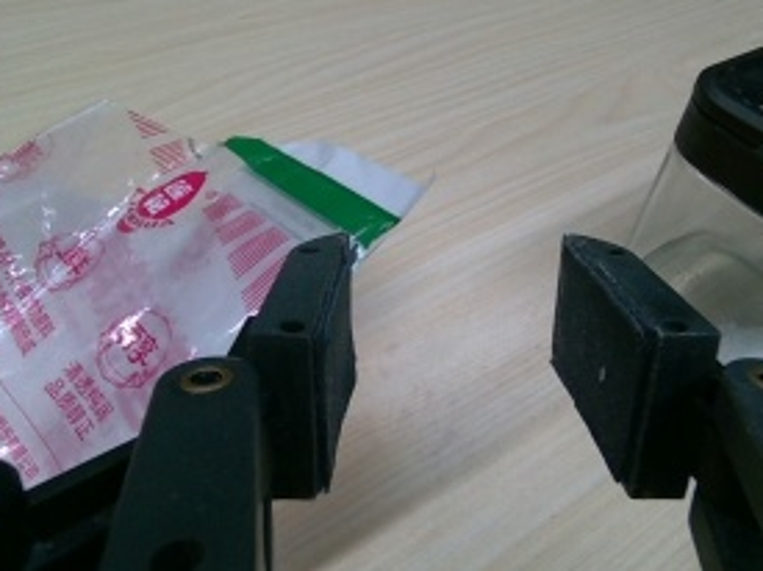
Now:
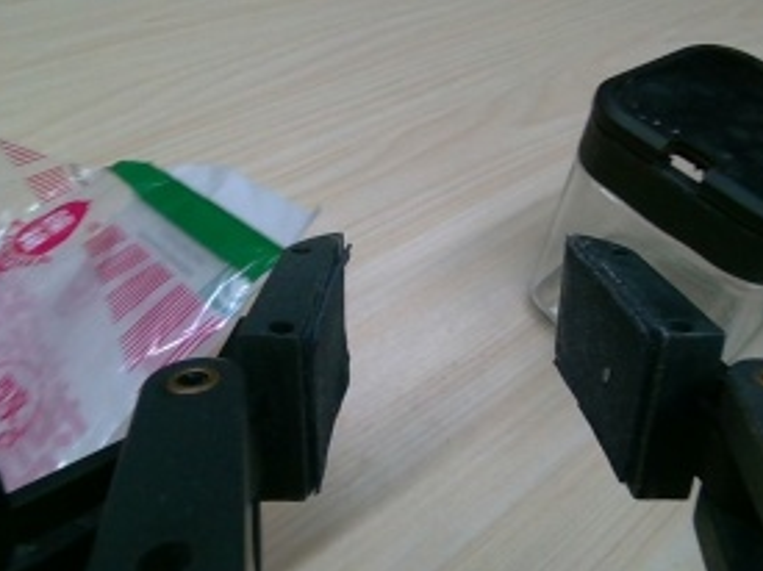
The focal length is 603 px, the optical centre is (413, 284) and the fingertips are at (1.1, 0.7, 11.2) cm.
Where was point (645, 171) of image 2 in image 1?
[749, 155]
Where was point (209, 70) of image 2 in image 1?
[301, 62]
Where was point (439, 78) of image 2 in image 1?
[521, 75]
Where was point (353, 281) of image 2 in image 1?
[439, 264]
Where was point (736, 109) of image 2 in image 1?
out of view
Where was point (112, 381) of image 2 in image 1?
[234, 331]
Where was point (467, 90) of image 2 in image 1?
[548, 87]
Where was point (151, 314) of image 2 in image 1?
[269, 272]
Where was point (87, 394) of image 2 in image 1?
[208, 343]
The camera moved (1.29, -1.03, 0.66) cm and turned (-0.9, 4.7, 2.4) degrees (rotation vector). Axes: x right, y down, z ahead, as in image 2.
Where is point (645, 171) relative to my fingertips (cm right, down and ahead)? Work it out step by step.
Match in image 1: (749, 155)
Lens distortion: small
Without the rotation = (749, 155) rotated by (0.9, -4.7, -2.4) degrees = (682, 138)
Disparity in x = 682 - 645 = 37 px
Pixels from centre = 682 - 413 = 269 px
Depth = (focal length * move right - pixels from centre * move ahead) / disparity = (603 * 1.29 - 269 * 0.66) / 37 = (777.87 - 177.54) / 37 = 600.33 / 37 = 16.2 cm
Right of the camera = (x - centre x) * depth / focal length = (645 - 413) * 16.2 / 603 = 6.2 cm
Down from the camera = (y - centre y) * depth / focal length = (171 - 284) * 16.2 / 603 = -3.0 cm
Offset = (right, down, depth) - fingertips = (6.2, -3.0, 16.2) - (1.1, 0.7, 11.2) = (5.1, -3.7, 5.0) cm
Would closing now pinch that exact spot? no
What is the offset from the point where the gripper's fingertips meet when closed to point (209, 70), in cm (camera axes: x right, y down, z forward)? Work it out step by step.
Match in image 1: (301, 62)
Lens distortion: small
Without the rotation = (301, 62) rotated by (0.9, -4.7, -2.4) degrees = (238, 53)
Disparity in x = 238 - 209 = 29 px
Pixels from centre = 238 - 413 = -175 px
Depth = (focal length * move right - pixels from centre * move ahead) / disparity = (603 * 1.29 - (-175) * 0.66) / 29 = (777.87 - (-115.5)) / 29 = 893.37 / 29 = 30.8 cm
Right of the camera = (x - centre x) * depth / focal length = (209 - 413) * 30.8 / 603 = -10.4 cm
Down from the camera = (y - centre y) * depth / focal length = (70 - 284) * 30.8 / 603 = -10.9 cm
Offset = (right, down, depth) - fingertips = (-10.4, -10.9, 30.8) - (1.1, 0.7, 11.2) = (-11.5, -11.6, 19.6) cm
Would closing now pinch that exact spot? no
